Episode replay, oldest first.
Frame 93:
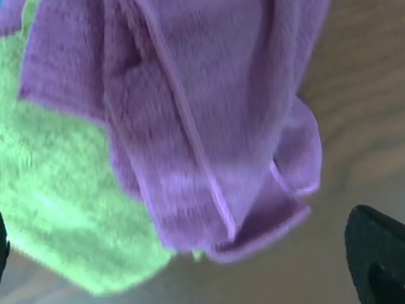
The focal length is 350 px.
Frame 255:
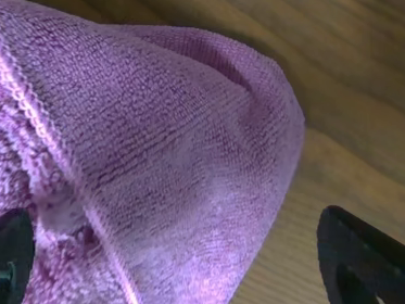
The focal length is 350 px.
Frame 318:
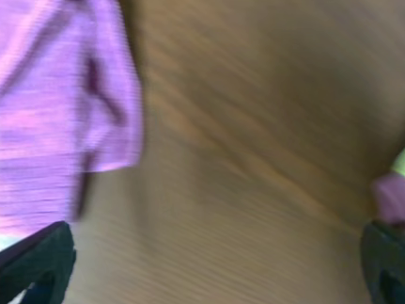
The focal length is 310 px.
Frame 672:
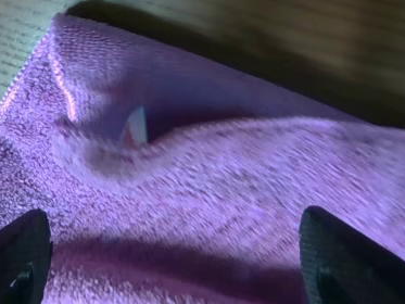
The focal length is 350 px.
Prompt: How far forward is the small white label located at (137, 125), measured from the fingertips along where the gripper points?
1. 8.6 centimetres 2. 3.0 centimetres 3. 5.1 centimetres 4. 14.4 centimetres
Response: 3. 5.1 centimetres

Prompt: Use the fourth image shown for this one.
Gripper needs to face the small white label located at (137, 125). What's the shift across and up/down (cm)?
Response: 1.3 centimetres to the left / 0.7 centimetres up

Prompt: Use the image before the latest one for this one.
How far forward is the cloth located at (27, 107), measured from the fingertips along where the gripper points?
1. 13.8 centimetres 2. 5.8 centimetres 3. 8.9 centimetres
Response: 1. 13.8 centimetres

